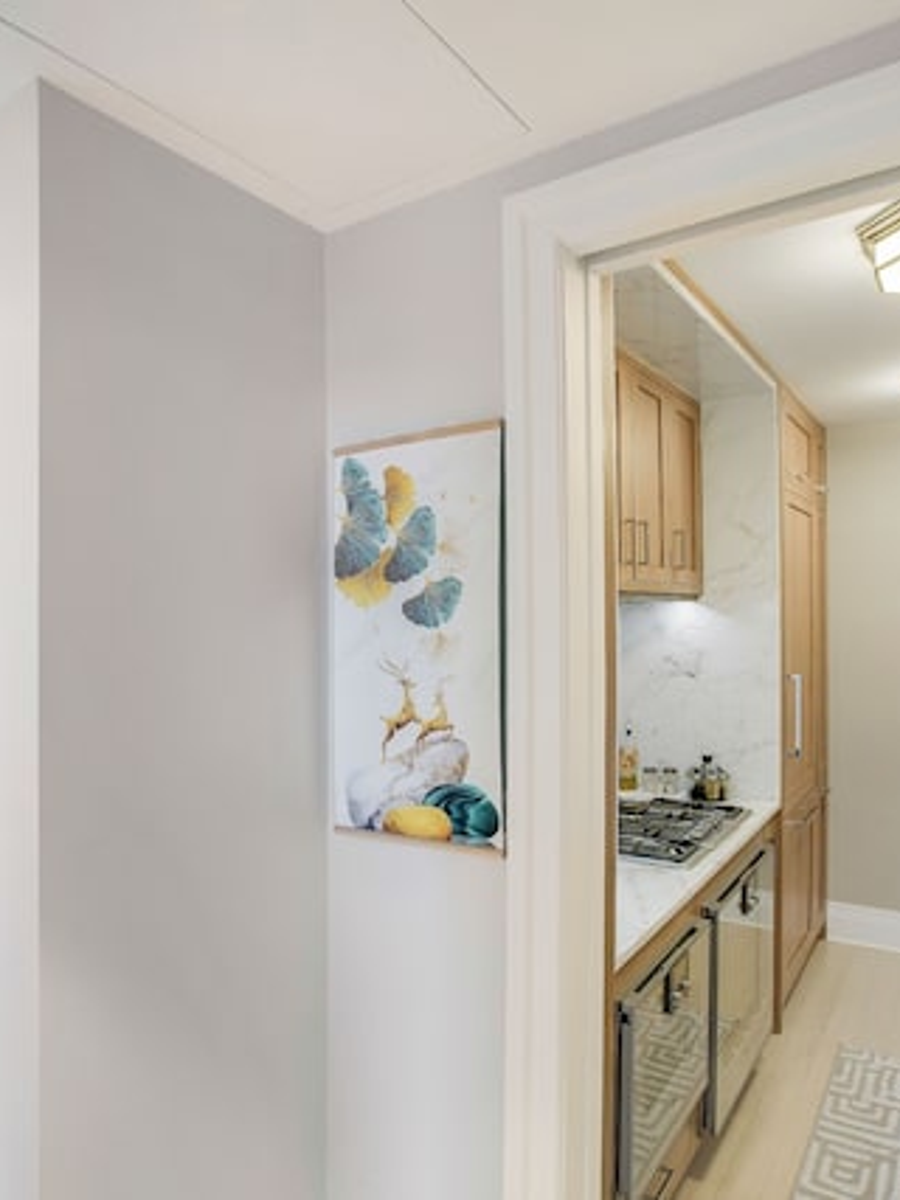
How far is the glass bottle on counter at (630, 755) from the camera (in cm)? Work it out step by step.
Edges: (629, 725), (629, 791)
Real size ≈ 26.9 cm
Apparent size = 791 - 725 = 66 px
Focal length ≈ 820 px
Depth = focal length · real size / apparent size = 820 · 26.9 / 66 = 334.2 cm
